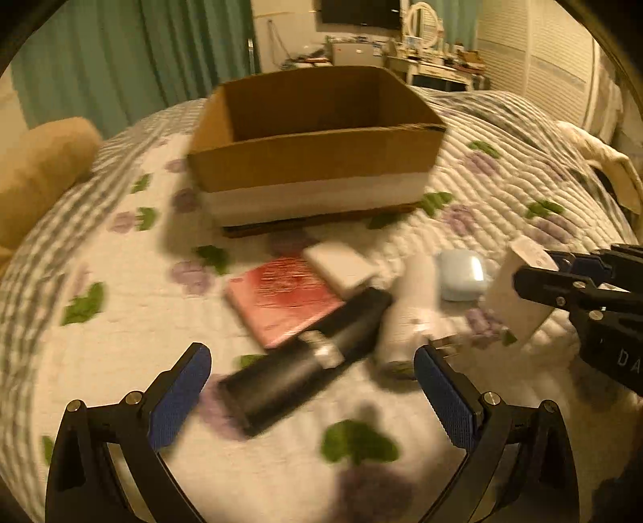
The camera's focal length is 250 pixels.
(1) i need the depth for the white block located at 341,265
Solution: About 20.0 cm from the camera.
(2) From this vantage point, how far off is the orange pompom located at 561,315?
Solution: There isn't an orange pompom in this view.
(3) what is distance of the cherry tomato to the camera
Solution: The camera can't see the cherry tomato from here.
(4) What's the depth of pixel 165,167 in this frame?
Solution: Somewhere near 29.2 cm.
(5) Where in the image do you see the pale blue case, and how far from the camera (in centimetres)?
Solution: 460,277, 18.0 cm
